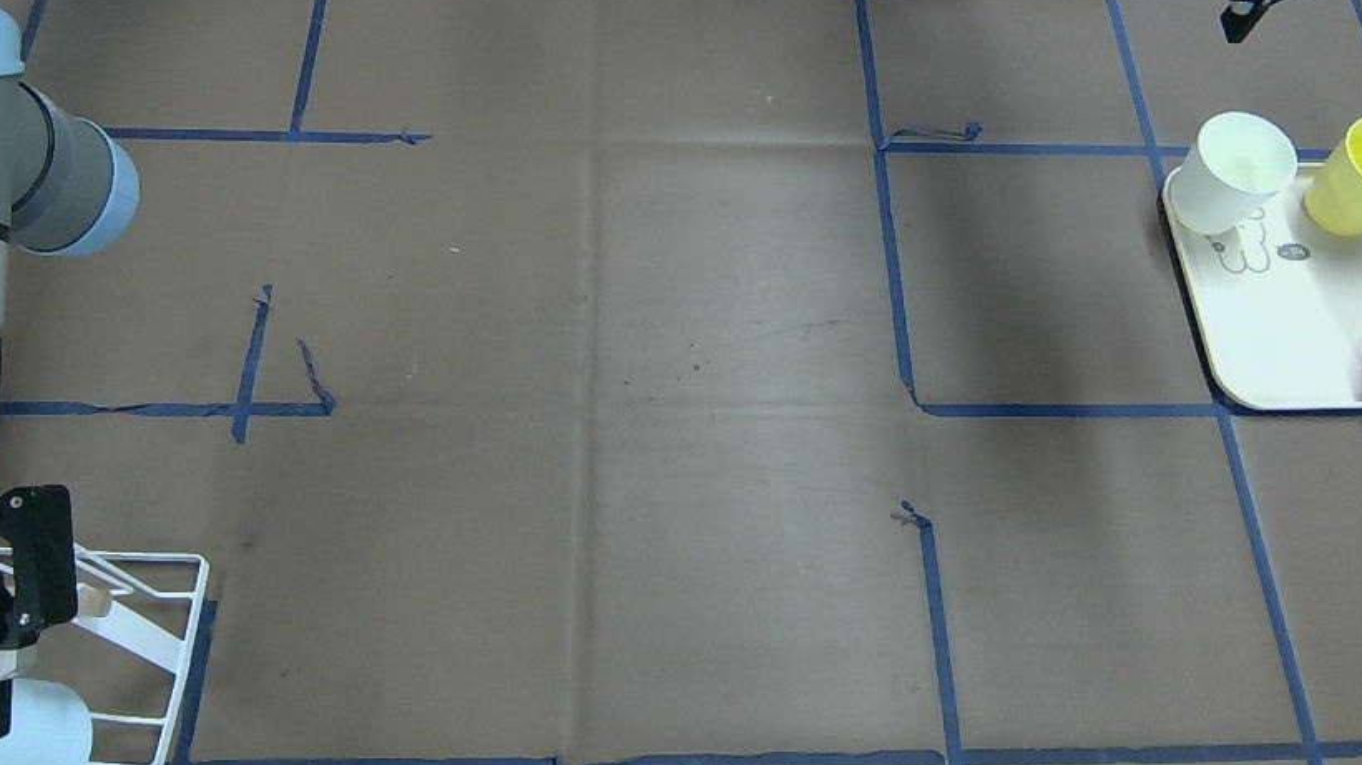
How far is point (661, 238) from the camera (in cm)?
93.2
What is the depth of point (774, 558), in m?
0.805
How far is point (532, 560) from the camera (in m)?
0.798
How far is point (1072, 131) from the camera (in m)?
1.001
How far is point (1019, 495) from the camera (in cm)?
83.7
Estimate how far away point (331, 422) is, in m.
0.839
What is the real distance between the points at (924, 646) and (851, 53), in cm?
50.6
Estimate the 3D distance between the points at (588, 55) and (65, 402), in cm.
49.3
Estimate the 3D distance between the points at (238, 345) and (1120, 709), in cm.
67.2
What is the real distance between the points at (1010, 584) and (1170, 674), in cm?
11.5
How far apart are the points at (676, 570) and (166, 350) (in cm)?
41.3
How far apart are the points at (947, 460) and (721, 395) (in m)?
0.172
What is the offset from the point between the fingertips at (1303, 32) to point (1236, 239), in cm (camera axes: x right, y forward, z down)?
8.4, 25.9, 12.4
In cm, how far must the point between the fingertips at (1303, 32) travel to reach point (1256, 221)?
30.7
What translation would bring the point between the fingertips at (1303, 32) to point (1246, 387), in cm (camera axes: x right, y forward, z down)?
5.9, 19.0, 23.6
